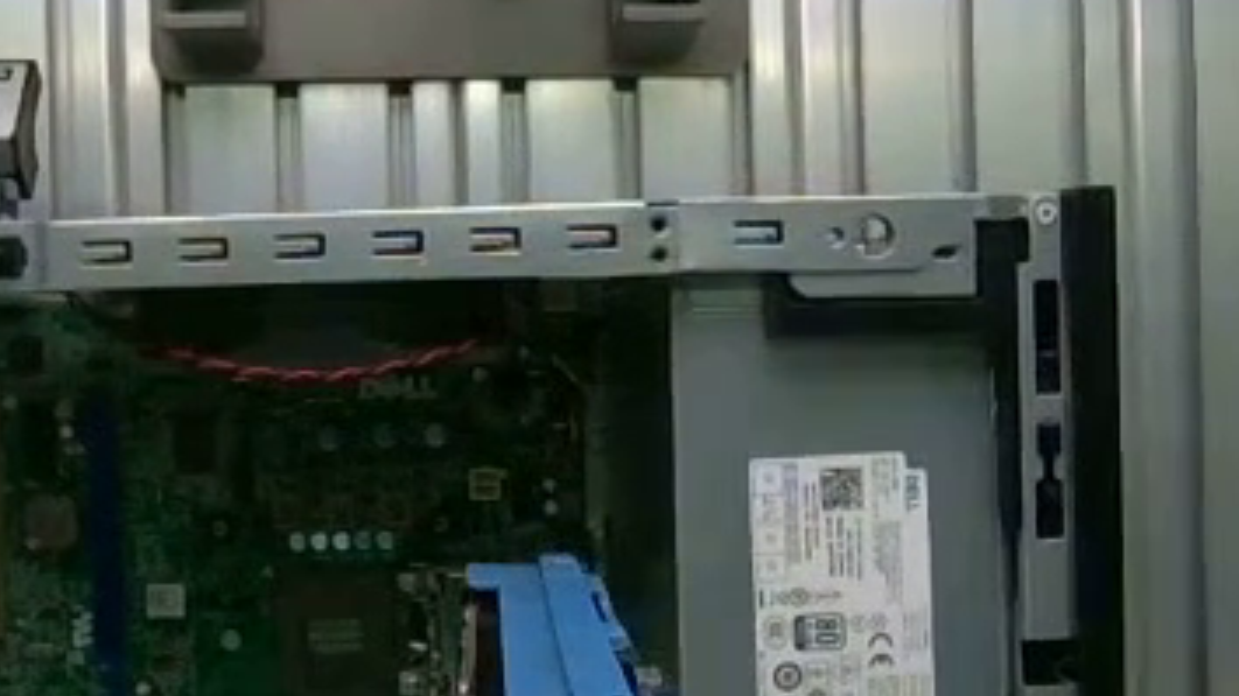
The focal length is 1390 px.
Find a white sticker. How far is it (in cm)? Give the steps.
Position in the image: (838, 522)
Edges: (758, 620), (929, 613)
Apparent span = sqrt((929 - 758)^2 + (620 - 613)^2) = 171 px
Real span: about 4.1 cm
Distance from the camera = focal length * real span / apparent span = 1390 * 4.1 / 171 = 33.3 cm
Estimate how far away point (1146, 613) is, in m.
0.490
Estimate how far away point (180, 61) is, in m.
0.481
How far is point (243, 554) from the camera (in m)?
0.468
